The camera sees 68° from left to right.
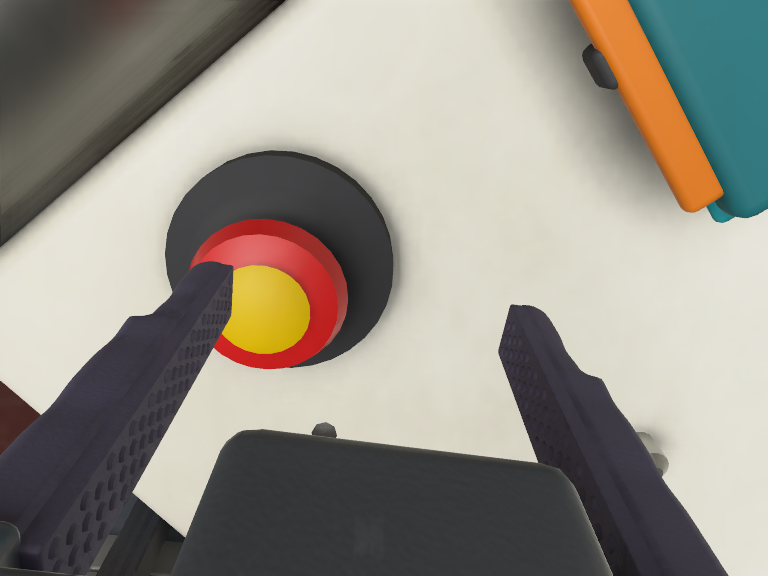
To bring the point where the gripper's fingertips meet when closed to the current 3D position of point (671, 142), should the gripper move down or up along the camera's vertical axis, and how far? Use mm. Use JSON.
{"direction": "up", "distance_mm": 62}

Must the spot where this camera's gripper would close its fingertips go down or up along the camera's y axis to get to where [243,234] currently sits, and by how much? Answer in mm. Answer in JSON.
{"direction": "up", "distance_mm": 30}

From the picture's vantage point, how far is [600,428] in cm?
11.3

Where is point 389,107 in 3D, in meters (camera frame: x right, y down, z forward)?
(0.003, -0.089, 0.279)

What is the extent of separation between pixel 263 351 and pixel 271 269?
0.134ft

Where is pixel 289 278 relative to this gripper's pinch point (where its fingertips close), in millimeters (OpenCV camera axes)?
(-37, -11, 78)

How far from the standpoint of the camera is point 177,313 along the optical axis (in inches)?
5.12

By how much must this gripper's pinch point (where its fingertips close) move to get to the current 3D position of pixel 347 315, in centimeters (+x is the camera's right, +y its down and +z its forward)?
(-1.5, 0.8, 12.6)

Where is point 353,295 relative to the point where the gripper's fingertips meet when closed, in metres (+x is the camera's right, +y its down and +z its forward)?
(-0.011, -0.003, 0.120)

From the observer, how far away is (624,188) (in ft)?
0.969

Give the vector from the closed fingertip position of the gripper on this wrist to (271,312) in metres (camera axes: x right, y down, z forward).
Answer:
(-0.045, 0.004, 0.080)

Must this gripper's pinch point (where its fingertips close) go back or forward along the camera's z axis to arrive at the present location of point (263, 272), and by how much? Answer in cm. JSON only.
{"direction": "forward", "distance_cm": 7.6}

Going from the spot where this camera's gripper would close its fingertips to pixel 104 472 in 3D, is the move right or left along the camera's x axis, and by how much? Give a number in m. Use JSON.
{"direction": "left", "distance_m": 0.040}

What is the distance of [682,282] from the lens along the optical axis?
0.317 metres

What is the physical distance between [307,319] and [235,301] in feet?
0.106

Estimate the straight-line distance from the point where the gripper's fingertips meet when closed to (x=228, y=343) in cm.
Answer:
11.7

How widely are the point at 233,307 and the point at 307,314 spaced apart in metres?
0.032

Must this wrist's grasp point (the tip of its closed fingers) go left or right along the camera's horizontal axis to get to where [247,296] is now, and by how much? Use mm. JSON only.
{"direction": "left", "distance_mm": 55}

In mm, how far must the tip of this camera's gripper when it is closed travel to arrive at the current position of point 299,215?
116

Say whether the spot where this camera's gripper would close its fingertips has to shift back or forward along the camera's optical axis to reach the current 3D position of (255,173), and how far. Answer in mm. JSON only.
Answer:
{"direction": "forward", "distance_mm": 105}
